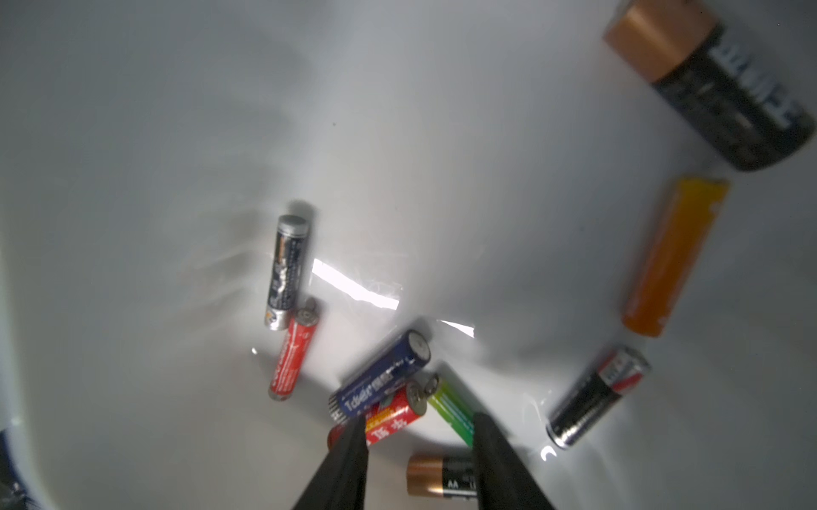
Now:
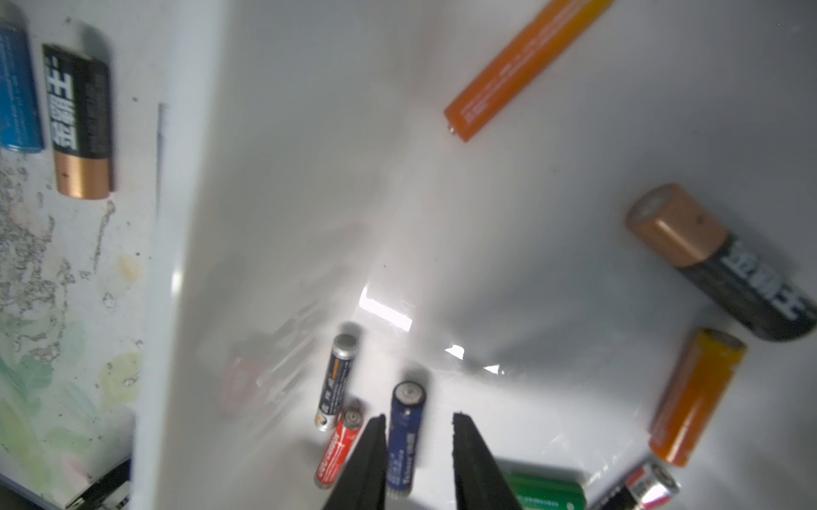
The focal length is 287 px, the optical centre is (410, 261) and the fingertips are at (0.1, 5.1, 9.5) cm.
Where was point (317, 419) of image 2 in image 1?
[267, 316]
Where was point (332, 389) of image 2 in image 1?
[280, 276]
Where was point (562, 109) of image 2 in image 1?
out of view
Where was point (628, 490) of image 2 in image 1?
[599, 376]
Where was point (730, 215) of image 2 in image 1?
[726, 11]
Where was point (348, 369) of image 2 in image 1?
[297, 252]
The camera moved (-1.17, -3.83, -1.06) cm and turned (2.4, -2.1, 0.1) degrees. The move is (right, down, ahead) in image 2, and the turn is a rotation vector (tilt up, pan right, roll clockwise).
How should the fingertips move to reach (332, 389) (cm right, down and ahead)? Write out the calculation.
Match in image 1: (280, 276)
Lens distortion: small, but non-square pixels can throw off triangulation
Estimated depth: about 11.5 cm
Right of the camera: about -3.1 cm
Down from the camera: about 4.8 cm
From the fingertips = (right, down, depth) - fingertips = (-3.1, 4.8, 11.5) - (0.1, 5.1, 9.5) = (-3.2, -0.3, 2.0) cm
Would the fingertips close on that exact spot? no
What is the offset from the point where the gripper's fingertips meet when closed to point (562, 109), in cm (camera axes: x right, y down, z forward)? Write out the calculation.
Match in image 1: out of view, so can't triangulate
Estimated depth: about 7.8 cm
Right of the camera: about 4.2 cm
Down from the camera: about -3.9 cm
From the fingertips = (right, down, depth) - fingertips = (4.2, -3.9, 7.8) - (0.1, 5.1, 9.5) = (4.1, -9.0, -1.7) cm
Would the fingertips close on that exact spot? no
